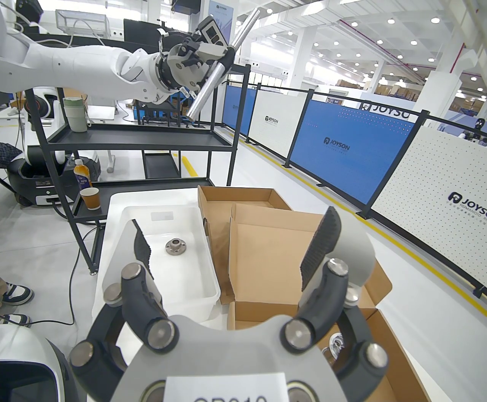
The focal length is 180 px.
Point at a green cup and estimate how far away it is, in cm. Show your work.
Pixel: (75, 113)
Endpoints: (66, 115), (85, 113)
Span in the image = sqrt((85 - 66)^2 + (115 - 113)^2) = 19 px
True span: about 8.1 cm
Distance from the camera = focal length * true span / span in the image = 180 * 8.1 / 19 = 76.7 cm
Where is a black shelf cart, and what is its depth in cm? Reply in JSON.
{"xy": [140, 136], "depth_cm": 90.2}
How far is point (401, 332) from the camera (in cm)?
92.3
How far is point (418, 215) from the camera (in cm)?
157.0
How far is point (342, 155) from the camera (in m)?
2.177
